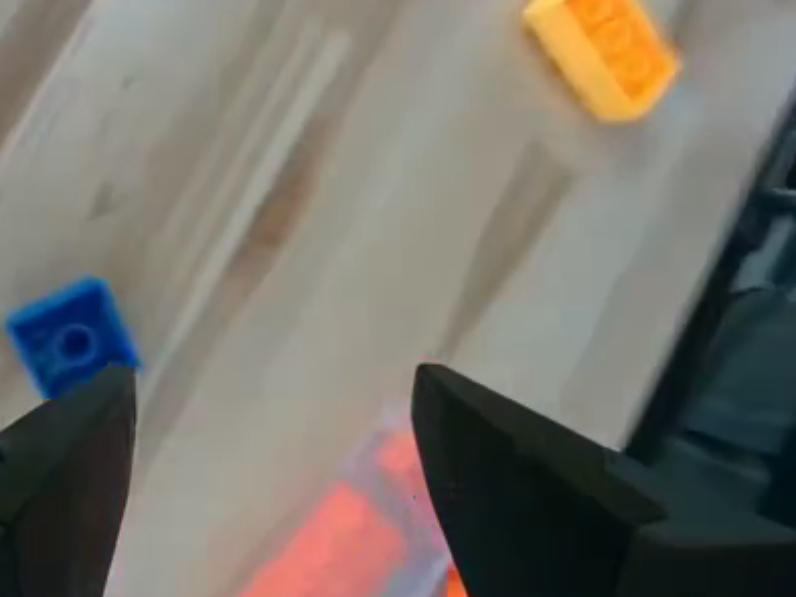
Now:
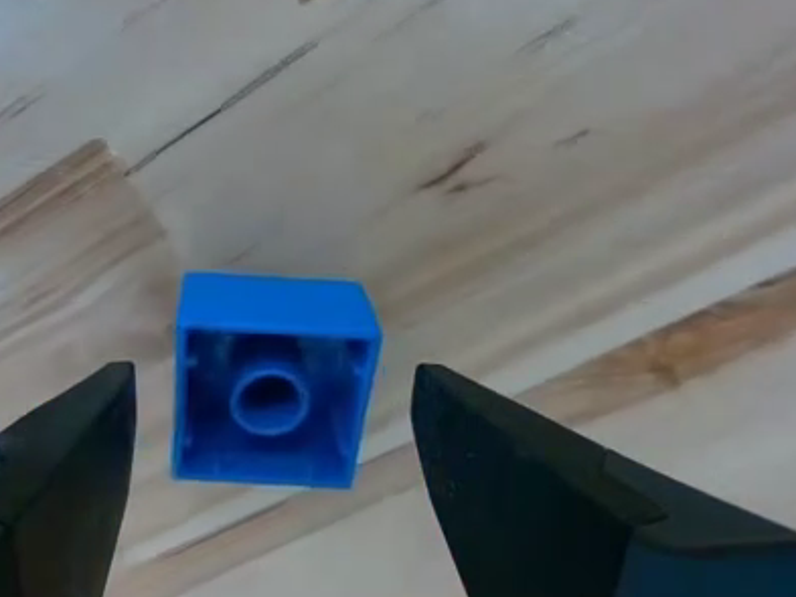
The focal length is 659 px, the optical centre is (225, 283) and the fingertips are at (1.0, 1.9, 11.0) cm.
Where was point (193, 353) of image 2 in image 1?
[25, 340]
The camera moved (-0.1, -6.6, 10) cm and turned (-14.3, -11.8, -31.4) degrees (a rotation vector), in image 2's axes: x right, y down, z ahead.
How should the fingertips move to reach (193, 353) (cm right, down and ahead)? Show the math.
In image 1: (25, 340)
Lens distortion: small
Without the rotation = (25, 340) rotated by (14.3, 11.8, 31.4) degrees = (201, 107)
Disparity in y = 107 - 353 = -246 px
Pixels from centre = 107 - 283 = -176 px
Depth = (focal length * move down - pixels from centre * move ahead) / disparity = (659 * (-6.6) - (-176) * 10) / (-246) = (-4349.4 - (-1760)) / (-246) = -2589.4 / (-246) = 10.5 cm
Right of the camera = (x - centre x) * depth / focal length = (193 - 225) * 10.5 / 659 = -0.5 cm
Down from the camera = (y - centre y) * depth / focal length = (353 - 283) * 10.5 / 659 = 1.1 cm
Offset = (right, down, depth) - fingertips = (-0.5, 1.1, 10.5) - (1.0, 1.9, 11.0) = (-1.5, -0.8, -0.5) cm
Between the fingers? yes
